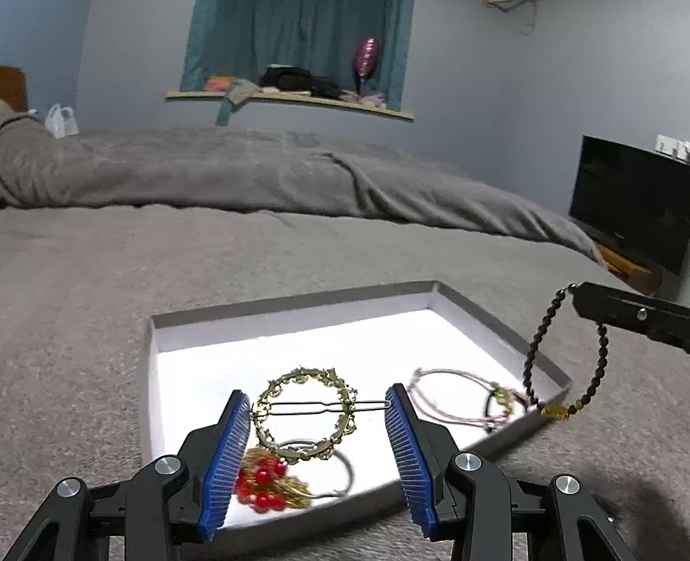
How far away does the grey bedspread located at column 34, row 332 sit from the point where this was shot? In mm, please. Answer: 235 millimetres.
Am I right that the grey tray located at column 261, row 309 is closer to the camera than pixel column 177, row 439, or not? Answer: No.
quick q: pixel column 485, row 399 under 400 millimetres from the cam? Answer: Yes.
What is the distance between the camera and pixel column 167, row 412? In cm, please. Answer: 20.1 centimetres.
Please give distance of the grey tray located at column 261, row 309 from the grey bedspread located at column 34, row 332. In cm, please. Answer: 23.4 centimetres.
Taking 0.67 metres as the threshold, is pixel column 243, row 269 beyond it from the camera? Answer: No.
